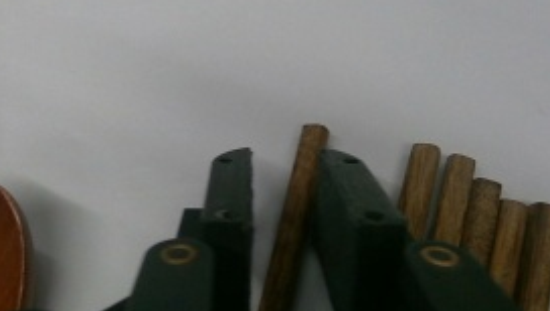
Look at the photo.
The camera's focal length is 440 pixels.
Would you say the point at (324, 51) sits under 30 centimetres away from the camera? Yes
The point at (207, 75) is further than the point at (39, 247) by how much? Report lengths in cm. 2.1 centimetres
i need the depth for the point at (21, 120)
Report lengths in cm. 12.2 centimetres
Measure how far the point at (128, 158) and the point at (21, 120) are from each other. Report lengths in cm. 3.5 centimetres
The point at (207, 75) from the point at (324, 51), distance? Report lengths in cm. 3.6 centimetres
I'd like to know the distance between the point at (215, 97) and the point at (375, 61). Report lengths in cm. 4.9 centimetres
